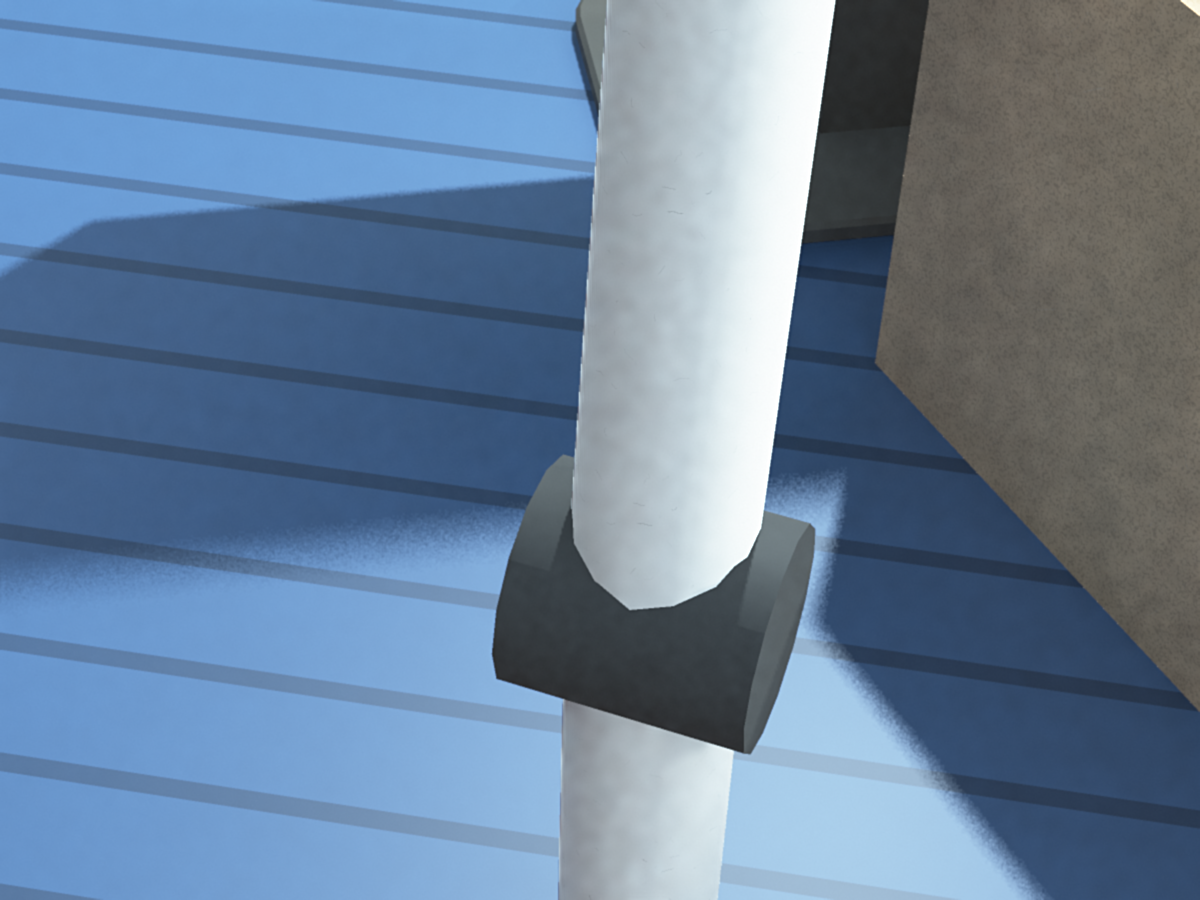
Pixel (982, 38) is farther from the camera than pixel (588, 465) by 24 cm.
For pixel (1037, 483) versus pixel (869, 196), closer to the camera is pixel (1037, 483).
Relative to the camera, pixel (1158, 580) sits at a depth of 74 cm.
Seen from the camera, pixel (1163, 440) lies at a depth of 71 cm.
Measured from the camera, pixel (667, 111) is 42 cm away.
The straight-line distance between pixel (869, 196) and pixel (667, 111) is 50 cm.
